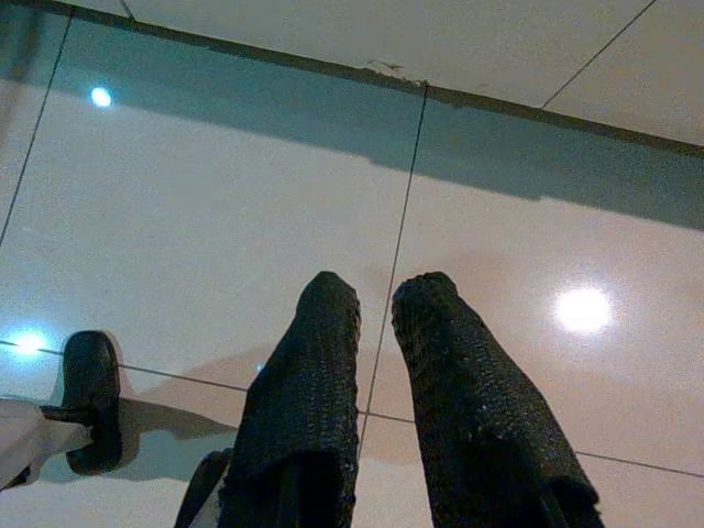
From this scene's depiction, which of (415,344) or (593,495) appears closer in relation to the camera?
(593,495)

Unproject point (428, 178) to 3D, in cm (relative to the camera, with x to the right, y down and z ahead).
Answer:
(11.7, -12.5, 67.6)

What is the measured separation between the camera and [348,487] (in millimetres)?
61

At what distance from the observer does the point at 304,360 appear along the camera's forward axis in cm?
6.7

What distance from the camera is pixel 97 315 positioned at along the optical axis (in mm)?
625

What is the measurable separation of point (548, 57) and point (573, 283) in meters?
0.33

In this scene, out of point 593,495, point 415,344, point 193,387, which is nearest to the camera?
point 593,495

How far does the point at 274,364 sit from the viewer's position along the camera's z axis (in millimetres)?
70

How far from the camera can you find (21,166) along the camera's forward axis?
0.65m

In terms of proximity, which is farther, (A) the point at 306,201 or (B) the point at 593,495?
(A) the point at 306,201

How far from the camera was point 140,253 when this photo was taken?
0.64 m

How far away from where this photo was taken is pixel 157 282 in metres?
0.64

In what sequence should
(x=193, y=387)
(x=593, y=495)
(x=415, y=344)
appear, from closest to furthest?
(x=593, y=495), (x=415, y=344), (x=193, y=387)

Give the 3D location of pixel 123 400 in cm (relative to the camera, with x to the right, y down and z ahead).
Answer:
(-31.8, 19.6, 61.1)

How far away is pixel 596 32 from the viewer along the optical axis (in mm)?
486

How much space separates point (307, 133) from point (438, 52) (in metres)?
0.22

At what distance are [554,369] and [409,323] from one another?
2.149 ft

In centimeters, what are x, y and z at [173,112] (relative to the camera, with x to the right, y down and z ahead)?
(-27.2, -22.4, 66.8)

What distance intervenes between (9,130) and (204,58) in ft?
1.00

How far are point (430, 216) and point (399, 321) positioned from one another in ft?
1.94

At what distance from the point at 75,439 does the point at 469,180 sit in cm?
62.8

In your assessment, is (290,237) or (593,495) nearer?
(593,495)

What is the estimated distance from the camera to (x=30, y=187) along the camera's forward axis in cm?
64.3
